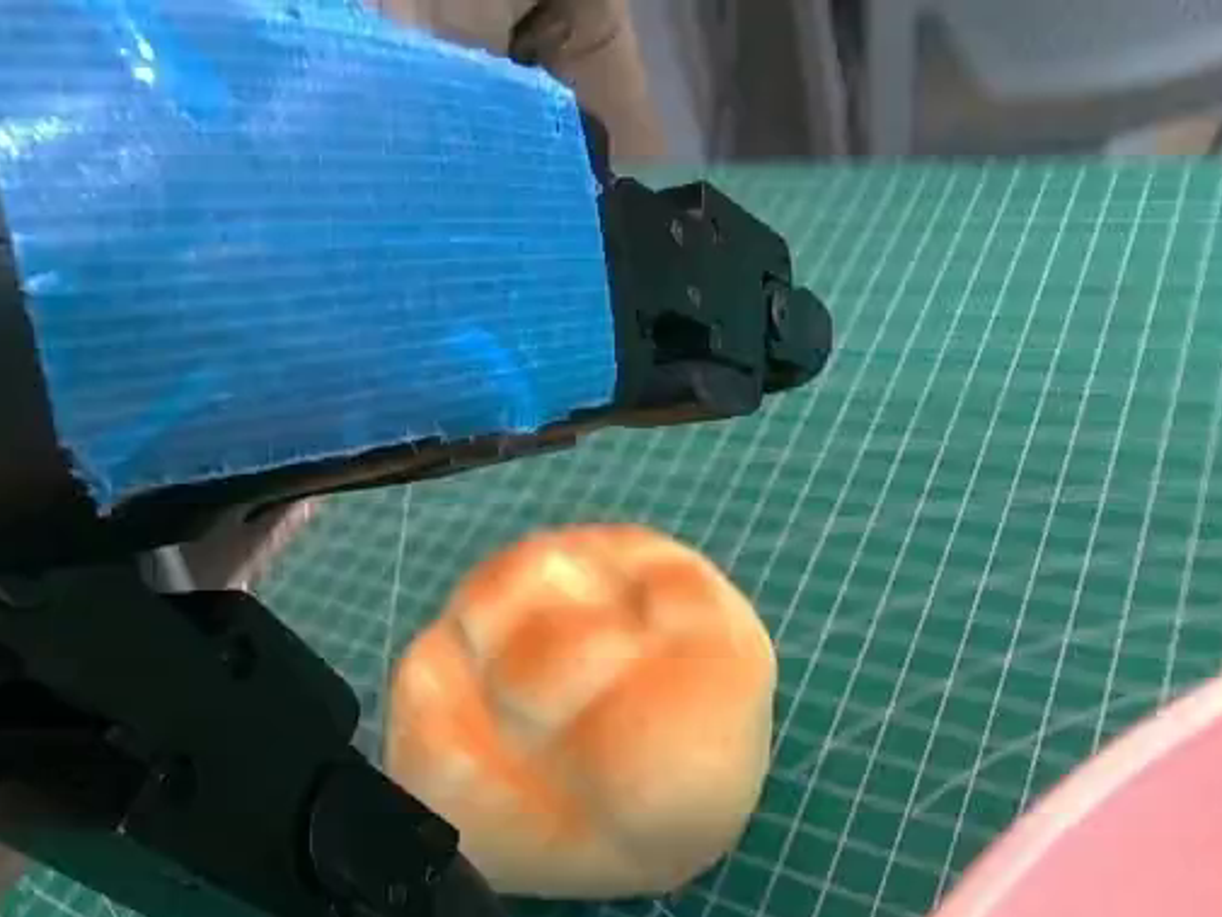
Tell me how wide the round golden bread roll at (579, 707) is. Use inches.

Approximately 3.0 inches

what depth is the round golden bread roll at (579, 707) at
Use inches.

Approximately 6.5 inches

